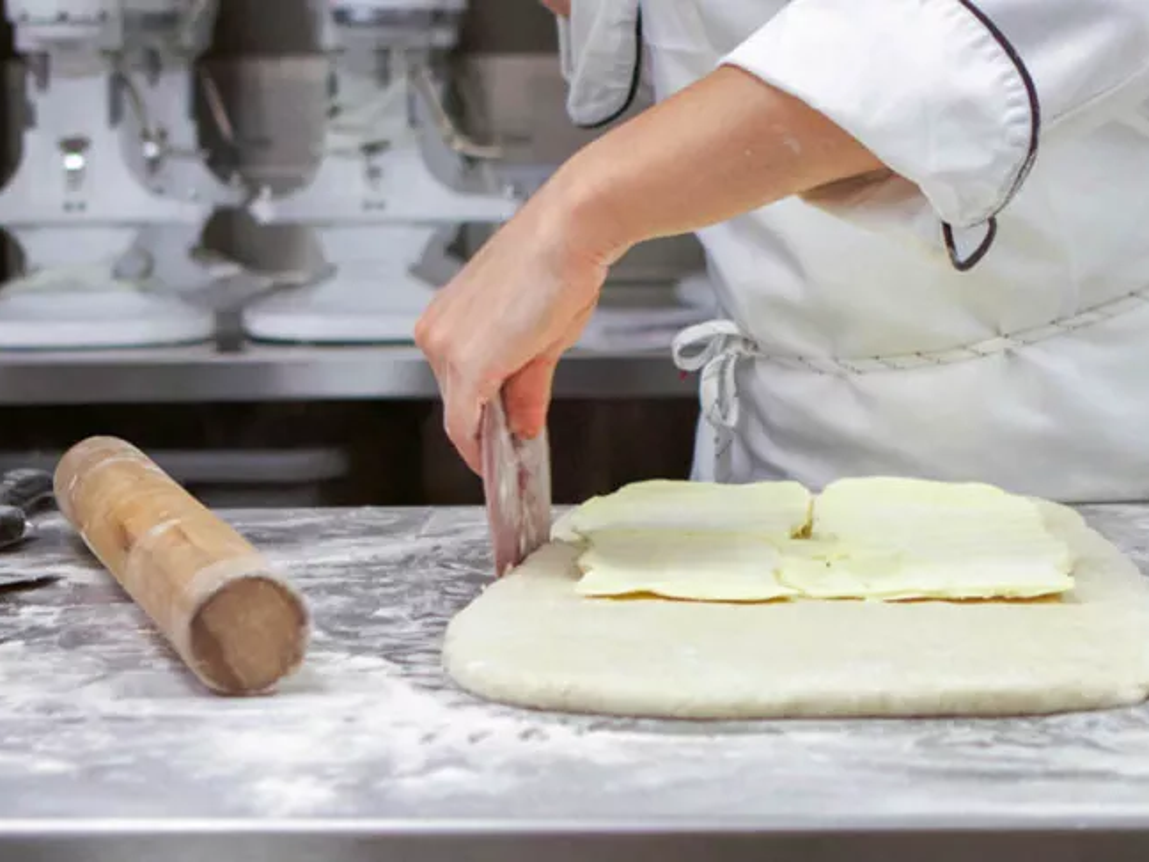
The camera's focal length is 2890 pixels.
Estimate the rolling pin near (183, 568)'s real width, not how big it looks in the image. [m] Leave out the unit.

0.06

